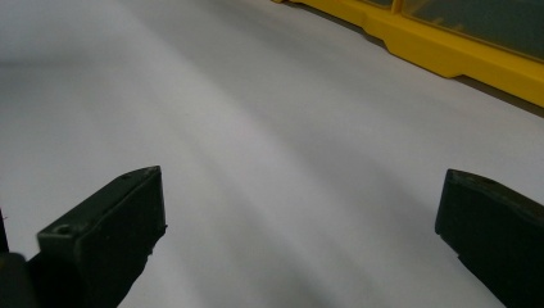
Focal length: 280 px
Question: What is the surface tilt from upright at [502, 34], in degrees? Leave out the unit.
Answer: 3

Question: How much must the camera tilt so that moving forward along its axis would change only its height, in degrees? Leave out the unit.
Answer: 37

